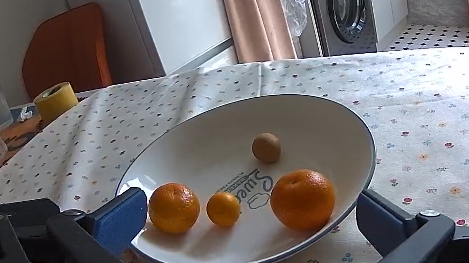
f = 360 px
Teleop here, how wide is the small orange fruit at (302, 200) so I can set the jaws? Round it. About 0.04m
